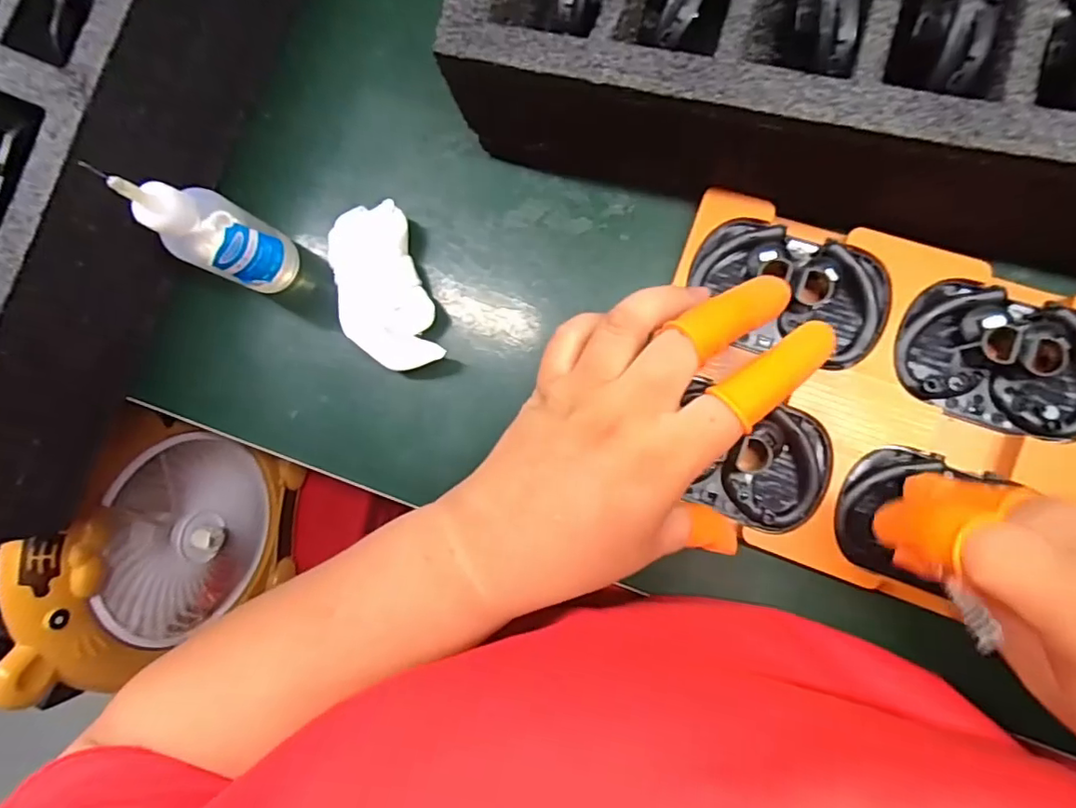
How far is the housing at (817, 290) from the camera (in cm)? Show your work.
Edge pixels: (690, 267), (885, 321)
Physical span ≈ 9.6 cm
Span in pixels = sqrt((885 - 690)^2 + (321 - 267)^2) = 202 px
Focal length ≈ 570 px
Depth = focal length * physical span / span in pixels = 570 * 9.6 / 202 = 27.1 cm
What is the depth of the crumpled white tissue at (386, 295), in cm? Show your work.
Edge pixels: (358, 206), (403, 371)
Physical span ≈ 9.0 cm
Span in pixels = sqrt((403 - 358)^2 + (371 - 206)^2) = 171 px
Depth = focal length * physical span / span in pixels = 570 * 9.0 / 171 = 30.0 cm
